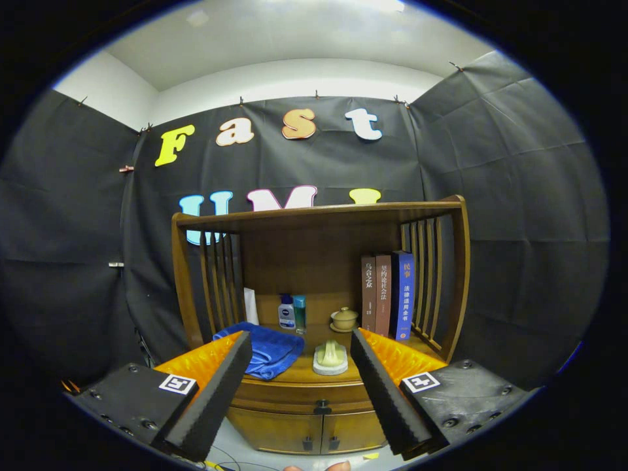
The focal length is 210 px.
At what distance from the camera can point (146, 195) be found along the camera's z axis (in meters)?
0.986

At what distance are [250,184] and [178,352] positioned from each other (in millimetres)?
1244

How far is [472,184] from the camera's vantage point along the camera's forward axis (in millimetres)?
753

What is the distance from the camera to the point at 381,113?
1102 millimetres

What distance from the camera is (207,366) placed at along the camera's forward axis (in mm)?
81

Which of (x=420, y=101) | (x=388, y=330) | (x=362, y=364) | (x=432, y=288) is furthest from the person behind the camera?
(x=420, y=101)

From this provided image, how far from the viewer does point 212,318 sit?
435 millimetres

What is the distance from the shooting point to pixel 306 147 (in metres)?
1.066

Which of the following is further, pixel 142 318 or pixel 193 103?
pixel 193 103

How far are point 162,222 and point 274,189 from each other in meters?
0.667

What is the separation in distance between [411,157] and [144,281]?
1.749 m

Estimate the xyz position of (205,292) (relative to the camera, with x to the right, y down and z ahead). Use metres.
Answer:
(-0.247, 0.148, 0.431)

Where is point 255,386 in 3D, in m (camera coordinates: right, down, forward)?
(-0.114, 0.350, 0.318)

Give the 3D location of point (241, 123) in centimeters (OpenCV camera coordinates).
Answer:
(-43.2, -79.8, 109.1)

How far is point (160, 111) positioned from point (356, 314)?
2.131 metres

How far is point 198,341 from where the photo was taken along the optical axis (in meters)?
0.343

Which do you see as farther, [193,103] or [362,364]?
[193,103]

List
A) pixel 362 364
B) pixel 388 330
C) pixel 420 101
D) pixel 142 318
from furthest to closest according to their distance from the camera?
1. pixel 420 101
2. pixel 142 318
3. pixel 388 330
4. pixel 362 364

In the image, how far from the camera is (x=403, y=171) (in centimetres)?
105.5

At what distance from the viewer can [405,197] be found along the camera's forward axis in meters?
1.038

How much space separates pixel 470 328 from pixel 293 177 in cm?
121.3

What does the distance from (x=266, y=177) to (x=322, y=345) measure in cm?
91.1

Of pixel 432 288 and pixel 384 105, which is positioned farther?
pixel 384 105
